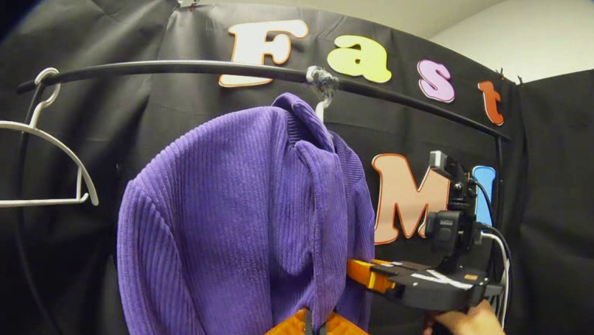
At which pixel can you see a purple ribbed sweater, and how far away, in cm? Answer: 238,222, 14 cm
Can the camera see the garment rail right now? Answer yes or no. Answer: yes
